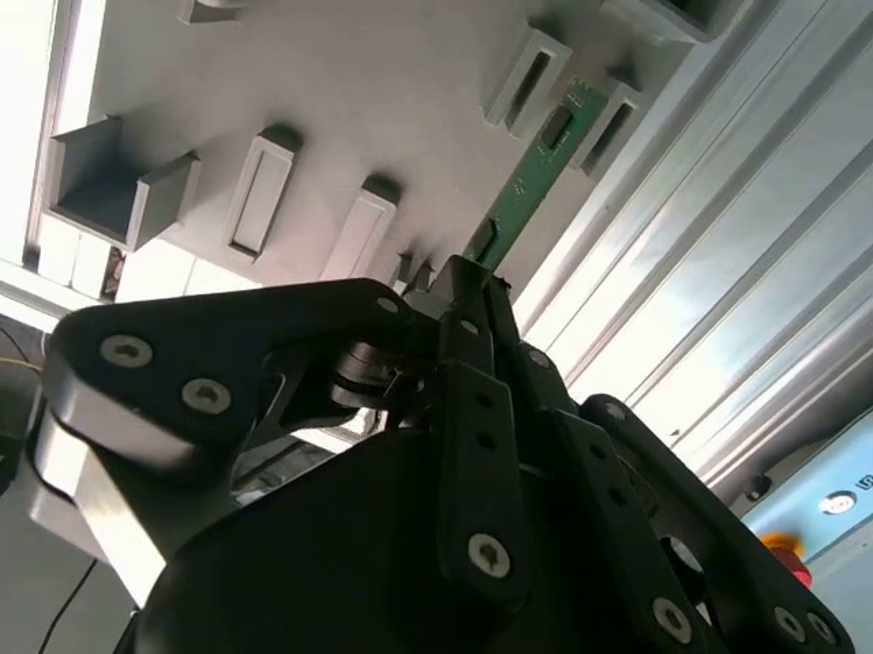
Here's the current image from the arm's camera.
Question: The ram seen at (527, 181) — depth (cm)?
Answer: The depth is 16.2 cm.

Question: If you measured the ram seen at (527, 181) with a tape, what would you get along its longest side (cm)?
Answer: 6.0 cm, roughly.

